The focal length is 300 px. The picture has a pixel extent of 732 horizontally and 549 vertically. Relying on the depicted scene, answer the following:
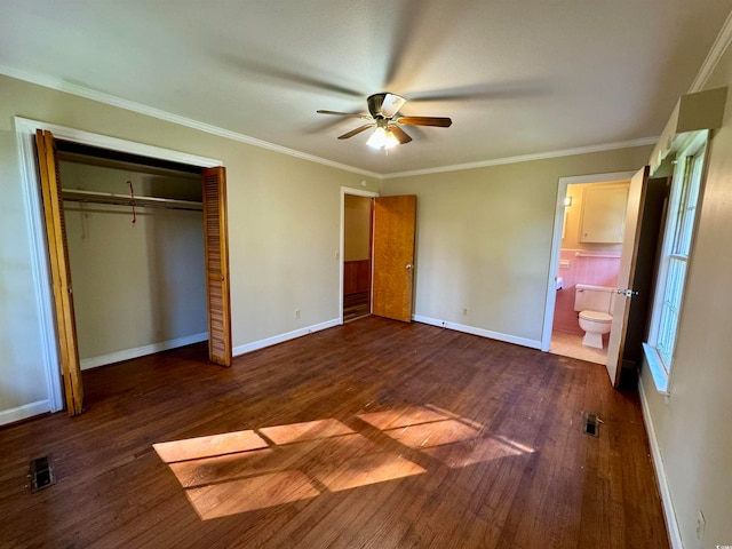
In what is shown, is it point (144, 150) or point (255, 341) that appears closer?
point (144, 150)

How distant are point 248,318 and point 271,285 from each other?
48 cm

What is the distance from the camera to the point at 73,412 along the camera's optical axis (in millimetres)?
2287

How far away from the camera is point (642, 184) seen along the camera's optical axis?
103 inches

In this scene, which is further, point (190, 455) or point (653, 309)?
point (653, 309)

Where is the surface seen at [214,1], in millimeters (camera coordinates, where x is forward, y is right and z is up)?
(1376, -685, 1233)

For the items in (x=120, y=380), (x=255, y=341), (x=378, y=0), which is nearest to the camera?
(x=378, y=0)

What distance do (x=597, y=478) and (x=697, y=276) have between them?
1.27 meters

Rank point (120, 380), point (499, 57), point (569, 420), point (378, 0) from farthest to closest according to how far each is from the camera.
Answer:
point (120, 380) > point (569, 420) > point (499, 57) > point (378, 0)

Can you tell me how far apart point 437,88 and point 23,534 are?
3.33 meters

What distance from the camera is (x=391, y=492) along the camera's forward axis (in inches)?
66.4

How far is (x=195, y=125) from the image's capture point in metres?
2.90

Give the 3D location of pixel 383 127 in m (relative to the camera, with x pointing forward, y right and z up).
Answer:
(2.39, 0.14, 1.15)

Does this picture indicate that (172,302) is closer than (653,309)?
No

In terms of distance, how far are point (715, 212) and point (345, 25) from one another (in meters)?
1.98

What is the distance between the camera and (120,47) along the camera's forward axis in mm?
1746

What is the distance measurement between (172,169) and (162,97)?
129 centimetres

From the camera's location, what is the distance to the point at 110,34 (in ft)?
5.37

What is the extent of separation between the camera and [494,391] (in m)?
2.80

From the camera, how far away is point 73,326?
2.24 m

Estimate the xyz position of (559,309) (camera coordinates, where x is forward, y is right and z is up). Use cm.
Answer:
(466, 297, -53)

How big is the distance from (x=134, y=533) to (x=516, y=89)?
10.9 ft

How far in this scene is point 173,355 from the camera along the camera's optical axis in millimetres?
3514
